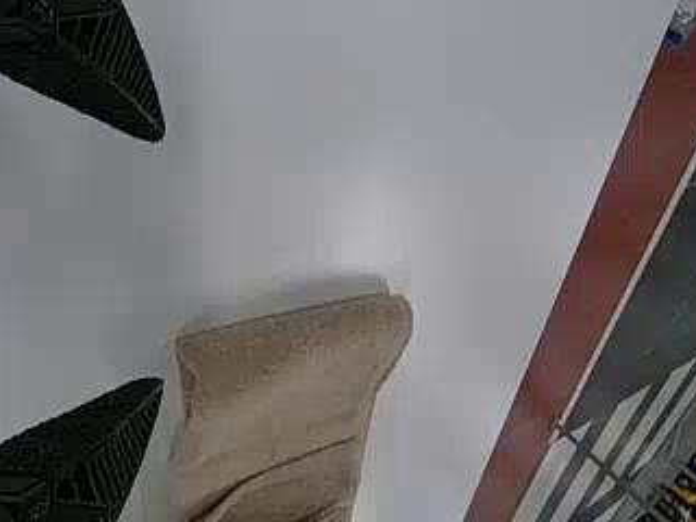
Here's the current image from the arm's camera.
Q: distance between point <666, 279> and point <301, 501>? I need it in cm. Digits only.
355.6

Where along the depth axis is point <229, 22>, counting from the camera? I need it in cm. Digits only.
22.4

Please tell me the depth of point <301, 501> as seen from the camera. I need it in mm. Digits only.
420

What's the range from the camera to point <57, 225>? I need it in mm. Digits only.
228

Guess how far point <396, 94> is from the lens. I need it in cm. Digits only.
29.3

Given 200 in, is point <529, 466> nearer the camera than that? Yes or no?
yes

